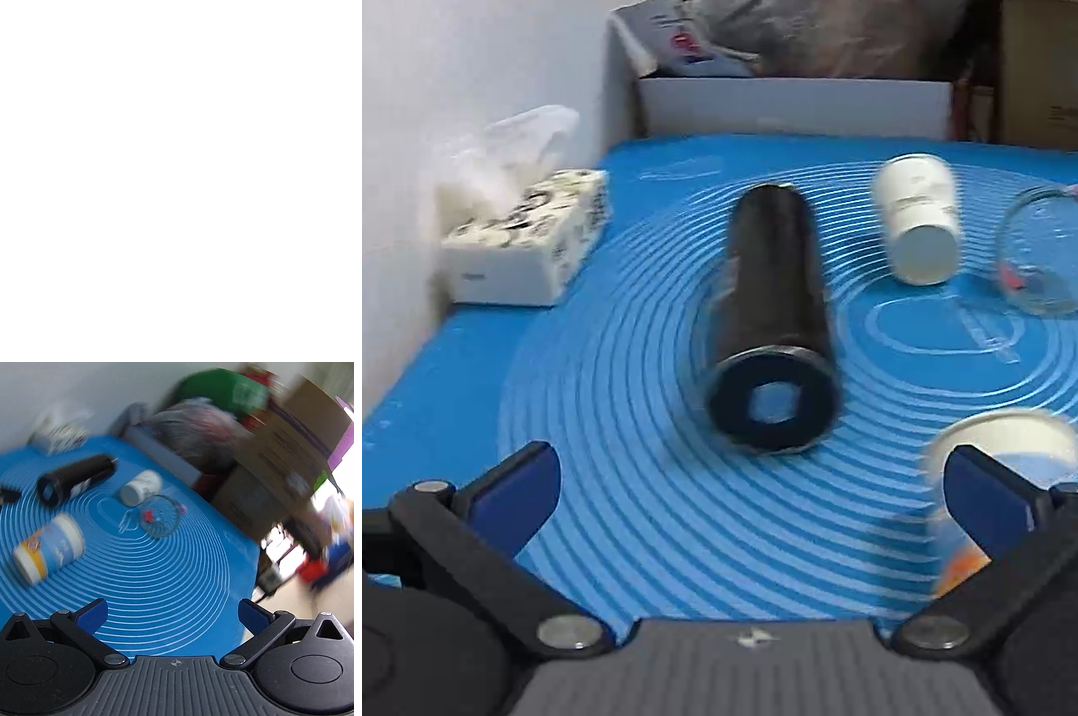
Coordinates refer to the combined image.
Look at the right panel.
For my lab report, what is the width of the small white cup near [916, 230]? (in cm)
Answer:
5.4
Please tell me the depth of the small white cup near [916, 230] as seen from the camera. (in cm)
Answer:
39.8
